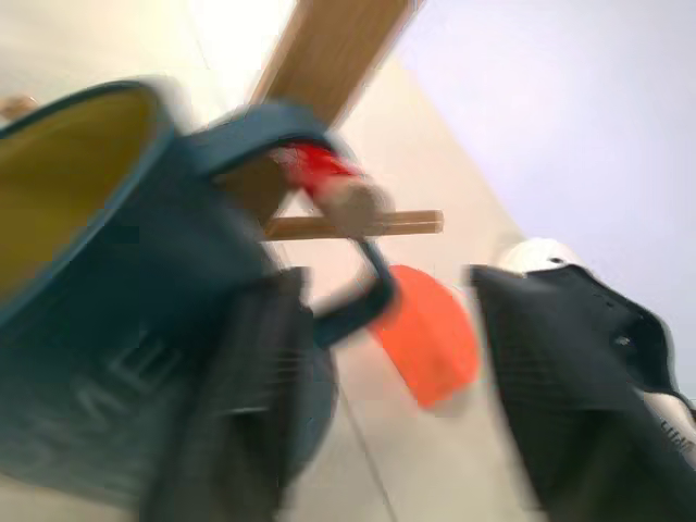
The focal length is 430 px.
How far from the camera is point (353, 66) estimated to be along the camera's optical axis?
107 mm

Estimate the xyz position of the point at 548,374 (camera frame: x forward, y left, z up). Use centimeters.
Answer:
(6.5, -3.1, -1.7)

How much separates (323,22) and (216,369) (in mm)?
82

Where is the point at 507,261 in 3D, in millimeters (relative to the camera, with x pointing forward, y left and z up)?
(472, -182, -1)

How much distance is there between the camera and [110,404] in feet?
0.228

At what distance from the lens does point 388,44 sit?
0.105m

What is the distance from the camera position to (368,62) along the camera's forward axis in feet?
0.350

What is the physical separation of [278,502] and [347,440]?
0.217 m

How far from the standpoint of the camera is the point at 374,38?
0.103 metres

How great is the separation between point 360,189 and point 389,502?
25.1 cm

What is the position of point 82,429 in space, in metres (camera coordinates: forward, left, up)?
(0.070, 0.043, -0.028)

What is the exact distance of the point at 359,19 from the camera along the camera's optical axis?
0.328 ft

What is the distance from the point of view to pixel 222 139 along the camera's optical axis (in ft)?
0.255

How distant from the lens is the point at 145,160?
2.48 inches

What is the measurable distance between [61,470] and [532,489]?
0.083 meters

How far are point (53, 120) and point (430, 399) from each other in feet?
0.933

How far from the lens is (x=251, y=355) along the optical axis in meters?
0.065

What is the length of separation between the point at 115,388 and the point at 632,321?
1.403ft
